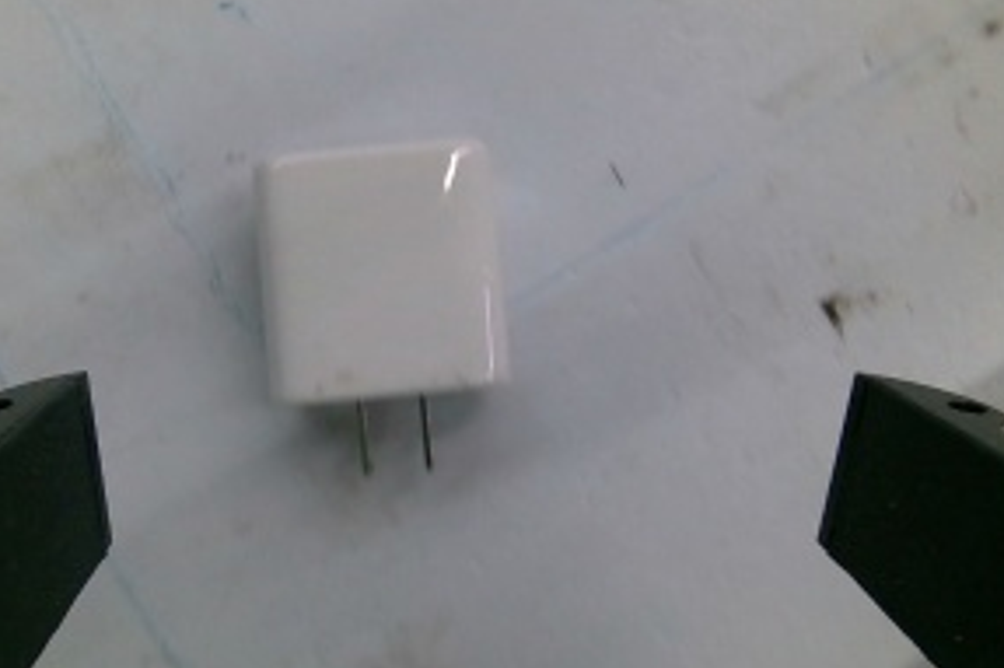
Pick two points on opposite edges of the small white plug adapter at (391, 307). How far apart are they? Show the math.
Physical size: about 4.7 cm
Endpoints: (263, 319), (500, 297)
Size in pixels = sqrt((500 - 263)^2 + (319 - 297)^2) = 238 px
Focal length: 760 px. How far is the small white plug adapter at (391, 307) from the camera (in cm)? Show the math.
Depth = focal length * physical size / size in pixels = 760 * 4.7 / 238 = 15.0 cm
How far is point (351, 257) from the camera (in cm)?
15.0
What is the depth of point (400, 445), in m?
0.169
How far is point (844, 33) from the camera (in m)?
0.175
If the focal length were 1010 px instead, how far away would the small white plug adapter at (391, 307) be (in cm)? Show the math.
Depth = focal length * physical size / size in pixels = 1010 * 4.7 / 238 = 19.9 cm
